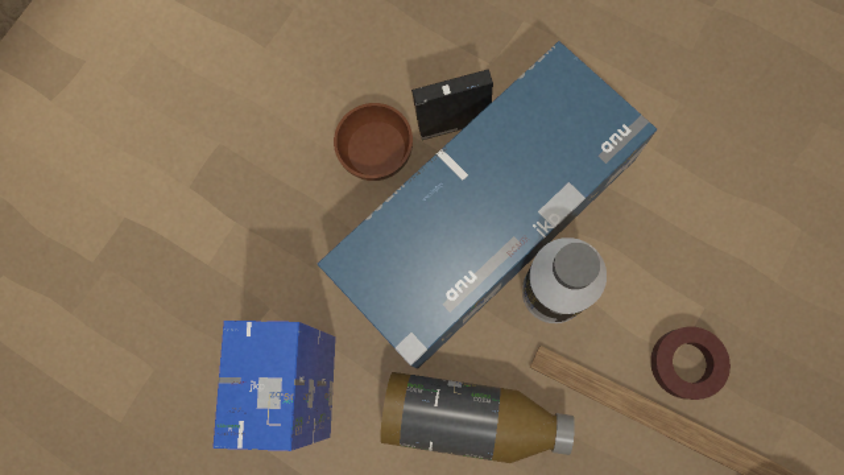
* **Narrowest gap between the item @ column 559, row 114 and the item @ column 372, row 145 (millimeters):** 28 mm
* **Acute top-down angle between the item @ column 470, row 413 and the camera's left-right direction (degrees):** 8 degrees
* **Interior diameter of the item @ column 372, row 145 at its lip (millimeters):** 63 mm
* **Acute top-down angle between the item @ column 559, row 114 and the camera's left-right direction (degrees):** 43 degrees
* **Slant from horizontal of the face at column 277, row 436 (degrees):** 0 degrees
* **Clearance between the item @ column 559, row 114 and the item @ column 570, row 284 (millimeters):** 5 mm
